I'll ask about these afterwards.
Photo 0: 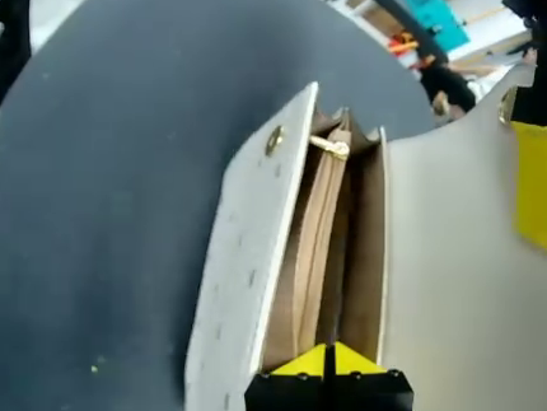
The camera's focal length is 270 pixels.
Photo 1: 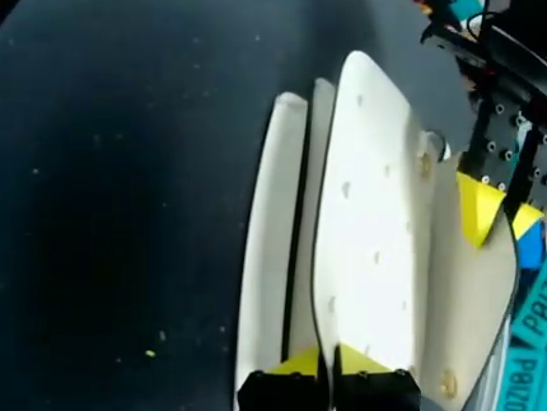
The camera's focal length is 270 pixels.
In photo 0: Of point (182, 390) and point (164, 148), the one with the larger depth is point (164, 148).
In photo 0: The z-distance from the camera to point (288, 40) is 33.5 cm.
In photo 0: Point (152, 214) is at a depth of 19.3 cm.
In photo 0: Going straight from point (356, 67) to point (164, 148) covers 35.9 cm.
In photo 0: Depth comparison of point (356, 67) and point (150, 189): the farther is point (356, 67).
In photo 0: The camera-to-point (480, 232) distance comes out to 8.8 cm.
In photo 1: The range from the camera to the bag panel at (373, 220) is 12.2 cm.
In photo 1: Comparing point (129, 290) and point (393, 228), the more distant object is point (393, 228).
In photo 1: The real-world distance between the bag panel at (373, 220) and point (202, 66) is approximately 12.5 cm.
